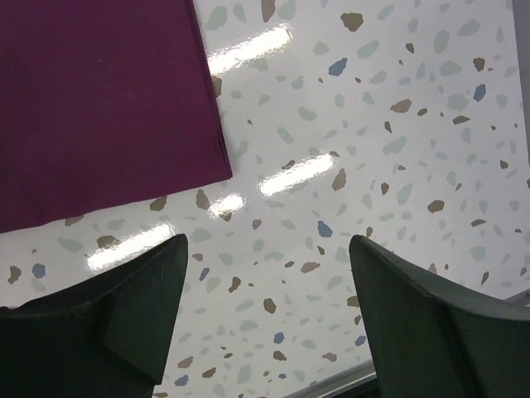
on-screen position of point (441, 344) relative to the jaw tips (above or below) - below
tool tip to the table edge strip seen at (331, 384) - 33.7 cm
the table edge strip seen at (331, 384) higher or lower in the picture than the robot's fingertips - lower
